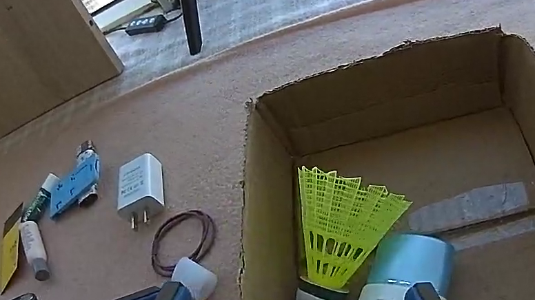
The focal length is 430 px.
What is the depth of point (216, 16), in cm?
46.6
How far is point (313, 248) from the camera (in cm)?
22.5
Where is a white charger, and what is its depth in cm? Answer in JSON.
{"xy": [142, 176], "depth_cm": 32.7}
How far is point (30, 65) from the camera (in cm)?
46.2
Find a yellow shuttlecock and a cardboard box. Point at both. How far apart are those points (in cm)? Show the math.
Yellow shuttlecock: pixel (345, 217), depth ≈ 22.1 cm
Cardboard box: pixel (437, 120), depth ≈ 27.0 cm
Difference across the image ≈ 9.0 cm
Depth difference = 27.0 - 22.1 = 4.9 cm
Total distance = √(difference across the image² + depth difference²) = √(9.0² + 4.9²) = 10.2 cm
